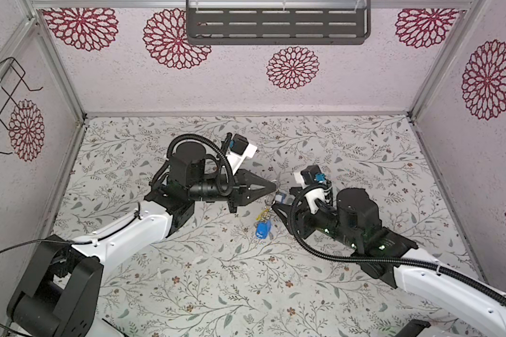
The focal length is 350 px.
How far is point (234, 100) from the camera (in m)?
1.25
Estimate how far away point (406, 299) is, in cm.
84.9
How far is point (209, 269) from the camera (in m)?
0.89
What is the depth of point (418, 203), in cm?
102.1
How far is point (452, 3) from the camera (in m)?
0.95
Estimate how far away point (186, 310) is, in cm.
83.3
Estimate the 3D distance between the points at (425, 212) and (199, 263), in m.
0.65
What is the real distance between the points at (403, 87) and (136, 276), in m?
1.03
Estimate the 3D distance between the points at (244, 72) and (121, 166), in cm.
49.3
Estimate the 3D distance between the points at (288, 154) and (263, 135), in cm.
11.1
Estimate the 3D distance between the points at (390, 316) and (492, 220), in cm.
38.7
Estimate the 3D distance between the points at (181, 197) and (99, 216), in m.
0.44
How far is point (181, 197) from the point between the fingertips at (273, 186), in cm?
20.1
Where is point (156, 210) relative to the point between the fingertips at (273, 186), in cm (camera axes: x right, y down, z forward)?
-21.8, 2.7, -13.7
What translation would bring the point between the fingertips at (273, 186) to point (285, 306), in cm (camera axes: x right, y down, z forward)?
3.8, 29.3, 8.7
